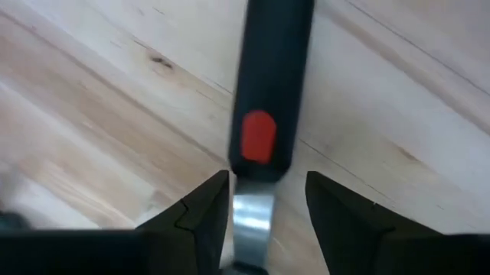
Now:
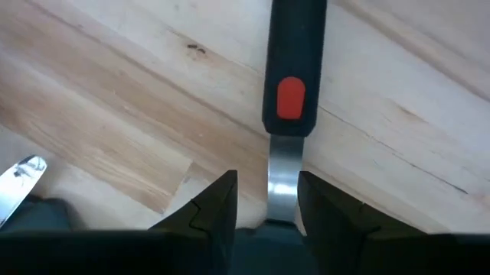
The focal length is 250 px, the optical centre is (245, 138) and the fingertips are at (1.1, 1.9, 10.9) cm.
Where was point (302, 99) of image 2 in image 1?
[272, 138]
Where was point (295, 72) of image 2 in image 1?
[263, 106]
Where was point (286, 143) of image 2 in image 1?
[254, 185]
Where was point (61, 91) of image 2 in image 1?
[17, 100]
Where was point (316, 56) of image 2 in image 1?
[294, 85]
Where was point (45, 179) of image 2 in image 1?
[1, 192]
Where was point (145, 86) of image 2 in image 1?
[105, 101]
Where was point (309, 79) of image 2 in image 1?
[282, 114]
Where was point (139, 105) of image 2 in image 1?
[100, 122]
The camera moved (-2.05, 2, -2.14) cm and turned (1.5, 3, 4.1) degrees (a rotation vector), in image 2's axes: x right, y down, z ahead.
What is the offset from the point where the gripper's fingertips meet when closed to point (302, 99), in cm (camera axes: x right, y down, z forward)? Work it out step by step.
Match in image 1: (272, 138)
Lens distortion: small
With the camera's turn undone = (272, 138) rotated by (-1.5, -3, -4.1) degrees = (259, 143)
Parallax in y = 143 - 99 = 44 px
Pixels from centre = 143 - 138 = 5 px
Depth = (focal length * move down - pixels from centre * move ahead) / parallax = (250 * 2 - 5 * (-2.14)) / 44 = (500 - (-10.7)) / 44 = 510.7 / 44 = 11.6 cm
Right of the camera = (x - centre x) * depth / focal length = (302 - 245) * 11.6 / 250 = 2.6 cm
Down from the camera = (y - centre y) * depth / focal length = (99 - 138) * 11.6 / 250 = -1.8 cm
From the fingertips = (right, down, depth) - fingertips = (2.6, -1.8, 11.6) - (1.1, 1.9, 10.9) = (1.5, -3.7, 0.7) cm
Is that point where the fingertips would close? no
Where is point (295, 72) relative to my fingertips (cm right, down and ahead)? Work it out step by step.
Match in image 1: (263, 106)
Lens distortion: small
With the camera's turn undone = (263, 106) rotated by (-1.5, -3, -4.1) degrees = (248, 112)
Parallax in x = 248 - 295 = -47 px
Pixels from centre = 248 - 245 = 3 px
Depth = (focal length * move right - pixels from centre * move ahead) / parallax = (250 * (-2.05) - 3 * (-2.14)) / (-47) = (-512.5 - (-6.42)) / (-47) = -506.08 / (-47) = 10.8 cm
Right of the camera = (x - centre x) * depth / focal length = (295 - 245) * 10.8 / 250 = 2.2 cm
Down from the camera = (y - centre y) * depth / focal length = (72 - 138) * 10.8 / 250 = -2.9 cm
From the fingertips = (right, down, depth) - fingertips = (2.2, -2.9, 10.8) - (1.1, 1.9, 10.9) = (1.1, -4.8, -0.1) cm
Is that point where the fingertips would close? no
